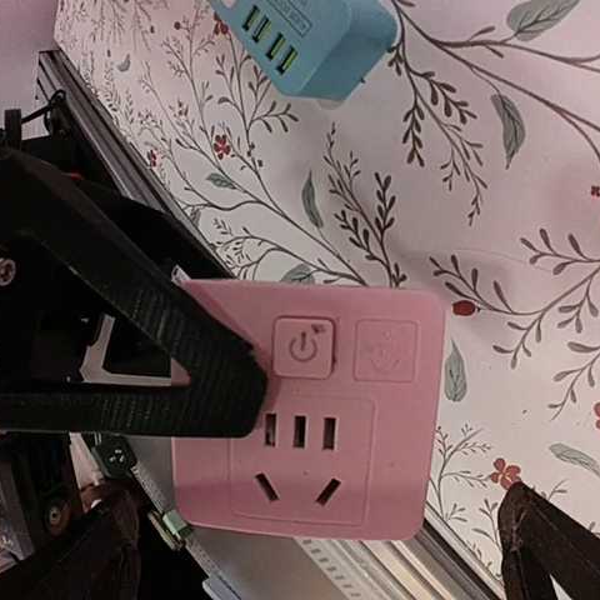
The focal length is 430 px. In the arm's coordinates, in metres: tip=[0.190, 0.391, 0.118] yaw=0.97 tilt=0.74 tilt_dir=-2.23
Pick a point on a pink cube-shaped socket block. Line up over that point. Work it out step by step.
Pink cube-shaped socket block: pixel (331, 463)
Spot straight below the gripper: (318, 517)
Gap right in the image ≈ 0.001 m
Gap up in the image ≈ 0.016 m
Image right, in the arm's axes = (cos(yaw), sin(yaw)) = (cos(0.97), sin(0.97)) = (0.565, 0.825)
Image up, in the arm's axes = (-sin(yaw), cos(yaw)) = (-0.825, 0.565)
Move = gap right × image right + gap up × image up = 0.001 × (0.565, 0.825) + 0.016 × (-0.825, 0.565) = (-0.013, 0.010) m
Goal = tip + move = (0.190, 0.391) + (-0.013, 0.010) = (0.177, 0.401) m
Distance to move = √((-0.013)² + 0.010²) = 0.016 m
Already lined up (within 0.02 m)? 0.016 < 0.02, so yes
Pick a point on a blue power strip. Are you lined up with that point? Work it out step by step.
Blue power strip: pixel (315, 46)
Spot straight below the gripper: (318, 517)
Gap right in the image ≈ -0.067 m
Gap up in the image ≈ 0.117 m
Image right, in the arm's axes = (cos(yaw), sin(yaw)) = (cos(0.97), sin(0.97)) = (0.565, 0.825)
Image up, in the arm's axes = (-sin(yaw), cos(yaw)) = (-0.825, 0.565)
Move = gap right × image right + gap up × image up = -0.067 × (0.565, 0.825) + 0.117 × (-0.825, 0.565) = (-0.134, 0.011) m
Goal = tip + move = (0.190, 0.391) + (-0.134, 0.011) = (0.056, 0.402) m
Distance to move = √((-0.134)² + 0.011²) = 0.134 m
Lined up (within 0.02 m)? 0.134 ≥ 0.02, so no
